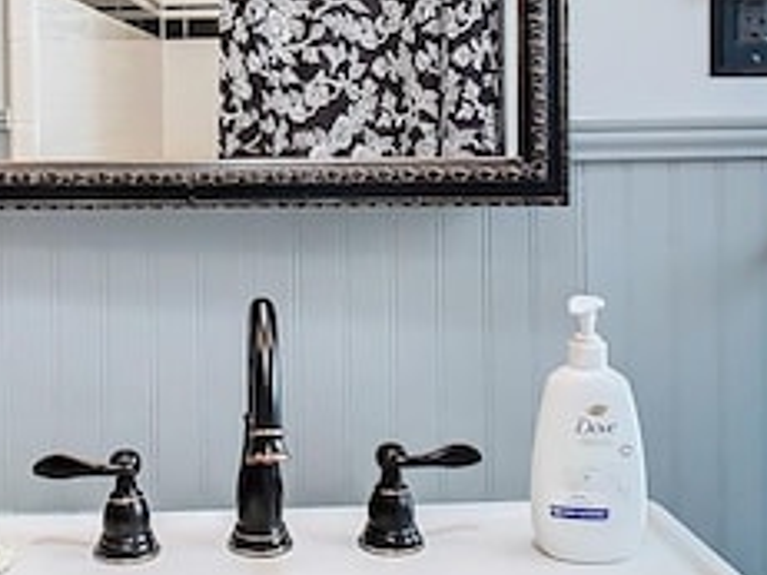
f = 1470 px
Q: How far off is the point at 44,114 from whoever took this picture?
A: 48.7 in
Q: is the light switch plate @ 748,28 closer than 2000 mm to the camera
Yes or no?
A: yes
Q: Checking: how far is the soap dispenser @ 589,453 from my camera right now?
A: 44.6 in
